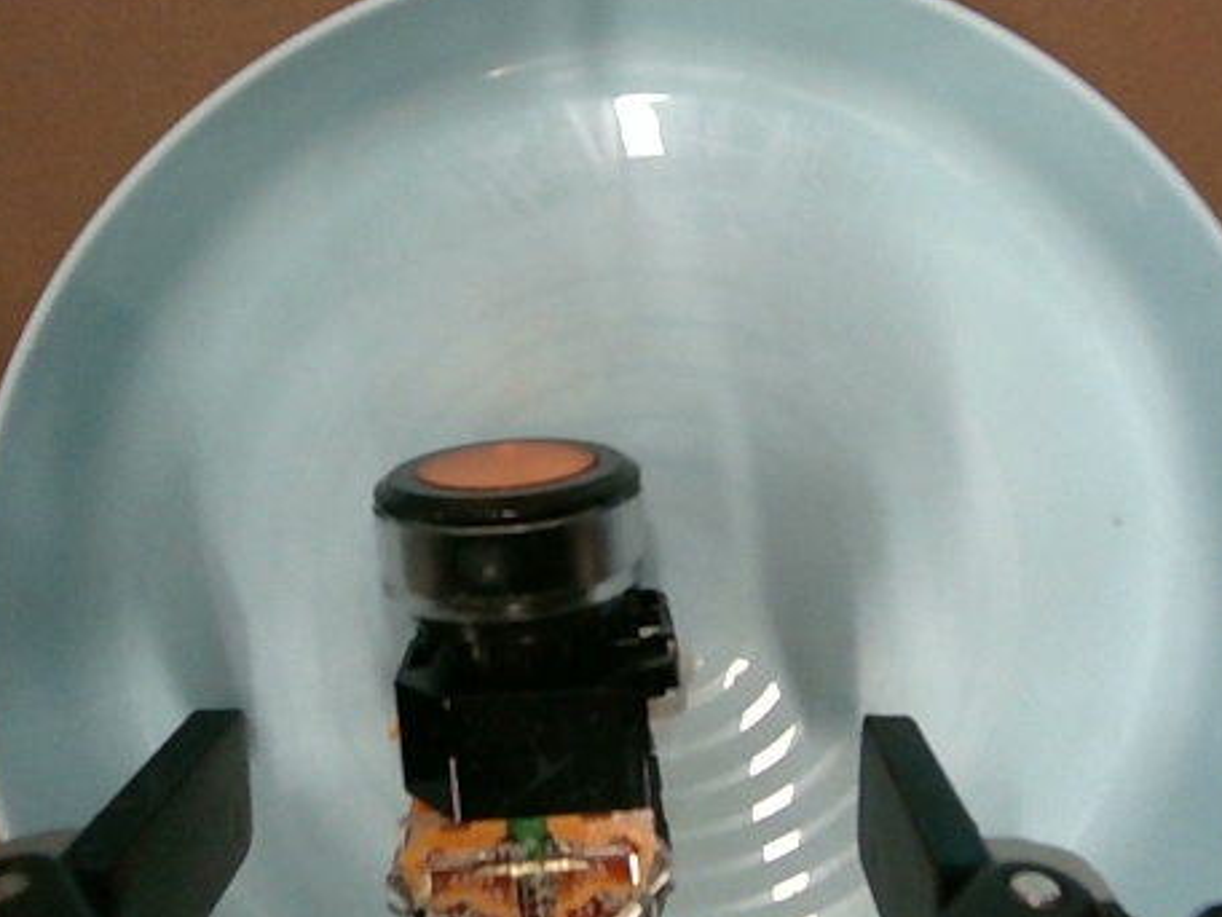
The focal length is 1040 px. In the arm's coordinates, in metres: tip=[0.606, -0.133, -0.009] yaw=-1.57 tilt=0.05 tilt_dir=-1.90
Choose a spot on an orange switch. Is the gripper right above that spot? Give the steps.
Orange switch: pixel (518, 727)
Spot straight below the gripper: (554, 771)
Error right in the picture ≈ -0.003 m
Error up in the picture ≈ 0.023 m
Picture right, in the arm's axes = (cos(yaw), sin(yaw)) = (cos(-1.57), sin(-1.57)) = (0.001, -1.000)
Picture up, in the arm's axes = (-sin(yaw), cos(yaw)) = (1.000, 0.001)
Move = error right · picture right + error up · picture up = -0.003 · (0.001, -1.000) + 0.023 · (1.000, 0.001) = (0.023, 0.003) m
New position = tip + move = (0.606, -0.133) + (0.023, 0.003) = (0.629, -0.130) m
Distance to move = √(0.023² + 0.003²) = 0.023 m
Lined up (within 0.02 m)? 0.023 ≥ 0.02, so no
